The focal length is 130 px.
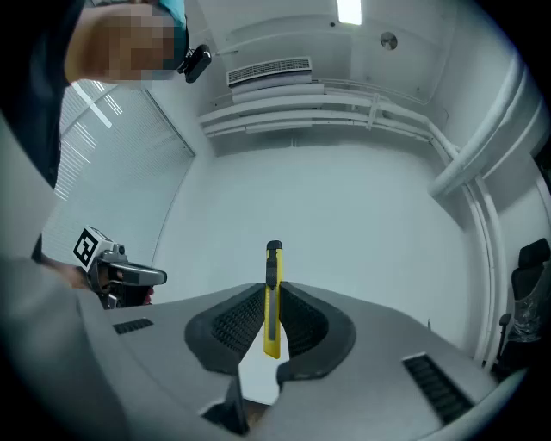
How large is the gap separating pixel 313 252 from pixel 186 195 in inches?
56.21

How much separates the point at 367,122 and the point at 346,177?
29.08 inches

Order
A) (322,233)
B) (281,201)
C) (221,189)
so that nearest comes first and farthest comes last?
(322,233) < (281,201) < (221,189)

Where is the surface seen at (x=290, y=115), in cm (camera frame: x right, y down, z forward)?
(16.3, -114.9, 121.8)

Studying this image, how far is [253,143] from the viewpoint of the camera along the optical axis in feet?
5.490

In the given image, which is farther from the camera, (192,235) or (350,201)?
(192,235)

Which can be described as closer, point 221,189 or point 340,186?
point 340,186

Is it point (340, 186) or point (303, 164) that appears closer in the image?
point (340, 186)

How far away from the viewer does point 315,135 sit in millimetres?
1526

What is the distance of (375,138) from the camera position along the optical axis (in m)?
1.352

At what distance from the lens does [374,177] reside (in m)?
1.129

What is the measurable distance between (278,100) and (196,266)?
1883 millimetres

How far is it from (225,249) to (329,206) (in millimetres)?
1014

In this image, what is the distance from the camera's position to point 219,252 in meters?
1.112

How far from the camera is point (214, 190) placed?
4.717ft

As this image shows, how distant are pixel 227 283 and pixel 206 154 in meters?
1.593

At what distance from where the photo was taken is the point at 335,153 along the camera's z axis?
4.399 ft

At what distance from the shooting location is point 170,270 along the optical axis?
1.089 meters

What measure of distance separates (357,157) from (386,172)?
373 mm

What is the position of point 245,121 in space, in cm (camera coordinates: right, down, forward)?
(-35.6, -115.1, 130.7)

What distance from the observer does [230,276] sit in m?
1.010

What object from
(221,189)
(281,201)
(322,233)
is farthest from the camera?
(221,189)

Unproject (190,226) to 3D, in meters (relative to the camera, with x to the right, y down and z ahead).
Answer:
(-0.949, 0.088, 1.296)
